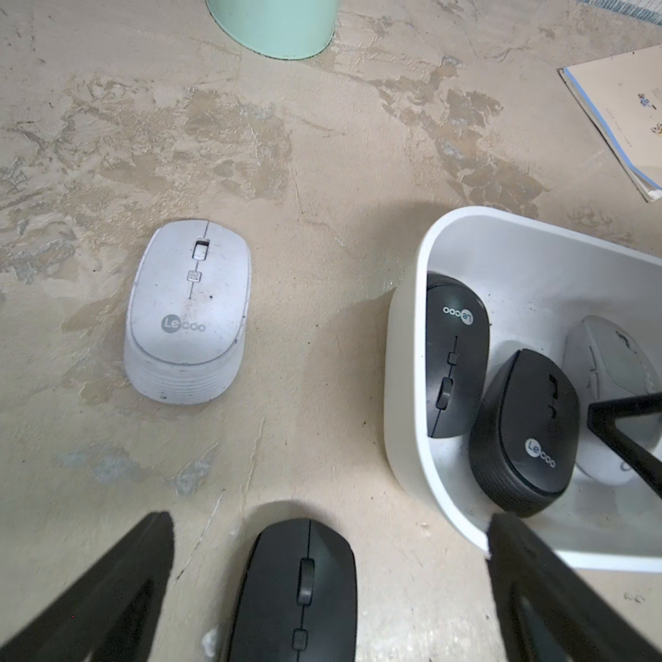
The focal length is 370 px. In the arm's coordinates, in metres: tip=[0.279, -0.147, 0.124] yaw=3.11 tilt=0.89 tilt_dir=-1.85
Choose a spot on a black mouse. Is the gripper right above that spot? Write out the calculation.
Black mouse: at (298, 591)
Going straight down, the gripper lands at: (275, 505)
Error right in the image ≈ 0.009 m
Error up in the image ≈ -0.031 m
Image right, in the arm's axes = (cos(yaw), sin(yaw)) = (cos(3.11), sin(3.11)) = (-1.000, 0.032)
Image up, in the arm's axes = (-sin(yaw), cos(yaw)) = (-0.032, -1.000)
Move = error right · image right + error up · image up = 0.009 · (-1.000, 0.032) + (-0.031) · (-0.032, -1.000) = (-0.008, 0.031) m
Target = tip + move = (0.279, -0.147) + (-0.008, 0.031) = (0.271, -0.116) m
Distance to move = √((-0.008)² + 0.031²) = 0.032 m
Lined up (within 0.02 m)? 0.032 ≥ 0.02, so no
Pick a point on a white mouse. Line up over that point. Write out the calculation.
White mouse: at (190, 310)
Going straight down, the gripper lands at: (275, 505)
Error right in the image ≈ -0.051 m
Error up in the image ≈ 0.083 m
Image right, in the arm's axes = (cos(yaw), sin(yaw)) = (cos(3.11), sin(3.11)) = (-1.000, 0.032)
Image up, in the arm's axes = (-sin(yaw), cos(yaw)) = (-0.032, -1.000)
Move = error right · image right + error up · image up = -0.051 · (-1.000, 0.032) + 0.083 · (-0.032, -1.000) = (0.048, -0.085) m
Target = tip + move = (0.279, -0.147) + (0.048, -0.085) = (0.327, -0.232) m
Distance to move = √(0.048² + (-0.085)²) = 0.098 m
Lined up before the move (within 0.02 m)? 0.098 ≥ 0.02, so no
